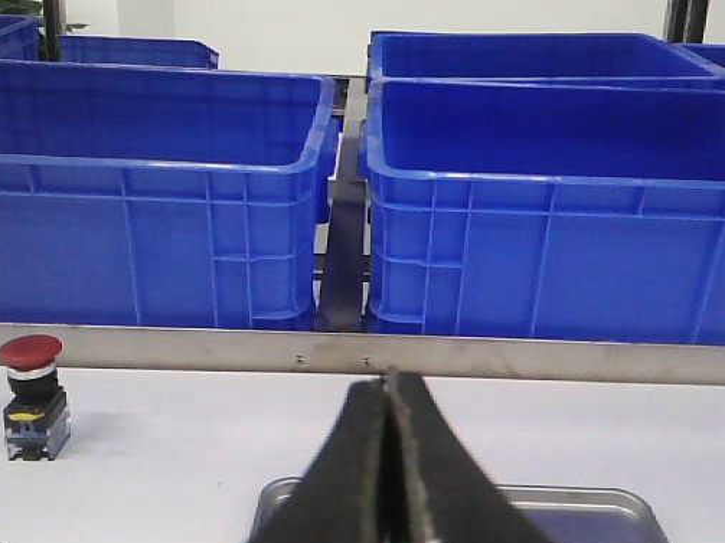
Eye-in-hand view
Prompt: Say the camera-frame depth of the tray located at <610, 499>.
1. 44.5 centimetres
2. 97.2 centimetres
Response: 1

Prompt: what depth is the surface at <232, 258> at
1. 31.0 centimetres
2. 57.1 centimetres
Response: 2

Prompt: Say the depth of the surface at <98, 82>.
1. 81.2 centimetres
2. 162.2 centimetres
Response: 1

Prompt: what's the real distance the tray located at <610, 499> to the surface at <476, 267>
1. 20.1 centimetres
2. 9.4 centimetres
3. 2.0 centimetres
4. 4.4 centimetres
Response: 1

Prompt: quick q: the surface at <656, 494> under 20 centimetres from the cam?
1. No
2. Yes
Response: 1

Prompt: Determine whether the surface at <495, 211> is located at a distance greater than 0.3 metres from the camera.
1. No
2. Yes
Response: 2

